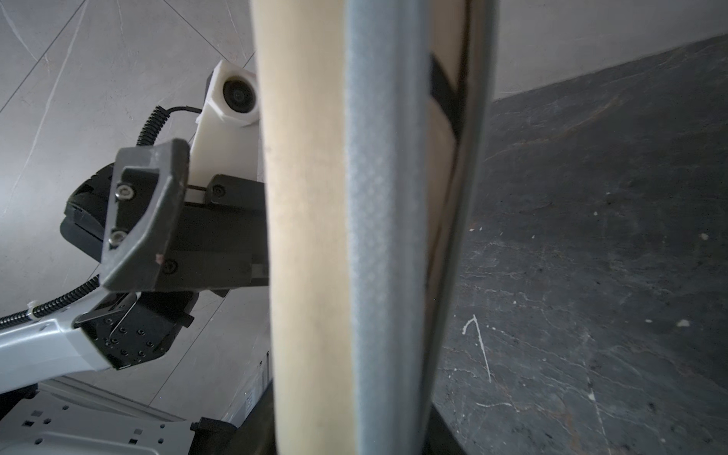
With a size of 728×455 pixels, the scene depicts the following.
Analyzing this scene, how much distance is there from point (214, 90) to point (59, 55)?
0.580 meters

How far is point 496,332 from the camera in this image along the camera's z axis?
0.939 ft

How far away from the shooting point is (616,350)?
0.699ft

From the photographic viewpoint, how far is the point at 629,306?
0.729ft

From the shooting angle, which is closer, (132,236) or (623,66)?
(132,236)

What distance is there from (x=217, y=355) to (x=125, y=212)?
667mm

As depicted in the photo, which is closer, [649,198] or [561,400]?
[561,400]

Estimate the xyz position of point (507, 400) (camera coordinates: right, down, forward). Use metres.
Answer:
(0.131, 0.149, 0.246)

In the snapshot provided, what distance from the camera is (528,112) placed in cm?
44.3

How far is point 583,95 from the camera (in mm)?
377

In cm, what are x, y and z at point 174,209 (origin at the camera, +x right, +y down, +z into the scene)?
(-7.9, -0.7, 10.3)

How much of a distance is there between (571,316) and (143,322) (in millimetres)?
372

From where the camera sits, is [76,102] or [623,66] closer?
[623,66]

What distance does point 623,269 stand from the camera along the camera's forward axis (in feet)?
0.783

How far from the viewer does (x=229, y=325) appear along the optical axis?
63.1 centimetres

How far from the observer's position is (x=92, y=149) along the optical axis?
0.477 meters

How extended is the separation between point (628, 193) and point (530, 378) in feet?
0.633

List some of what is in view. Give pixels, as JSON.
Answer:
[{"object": "zip band", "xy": [384, 235]}]
